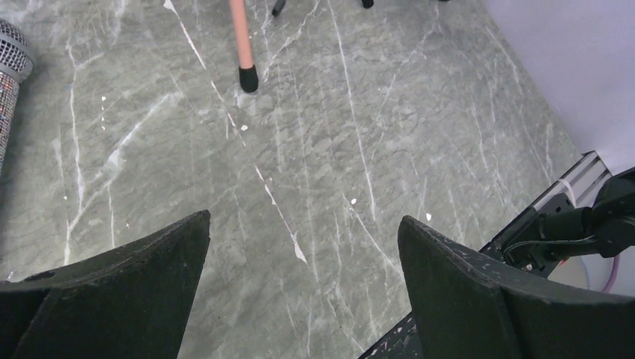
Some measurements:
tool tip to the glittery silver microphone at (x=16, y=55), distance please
10.2 inches
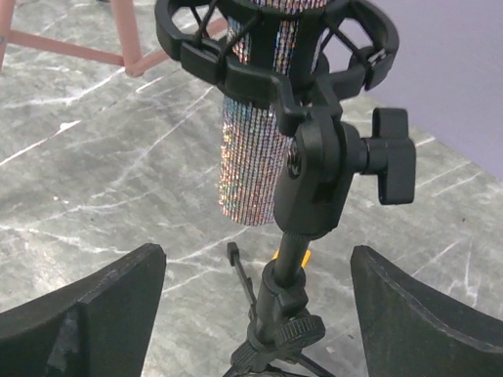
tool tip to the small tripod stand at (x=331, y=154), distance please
1.9 inches
